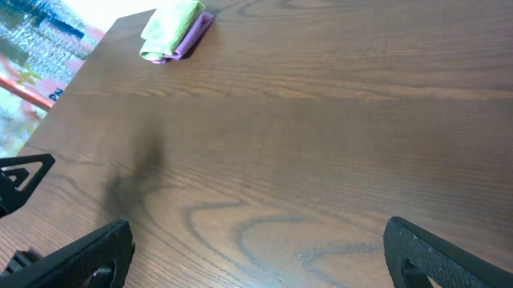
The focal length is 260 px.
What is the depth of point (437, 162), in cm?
28.2
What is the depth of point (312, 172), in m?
0.339
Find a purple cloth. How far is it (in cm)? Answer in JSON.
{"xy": [205, 18], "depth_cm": 63.3}
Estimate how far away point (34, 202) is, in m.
0.596
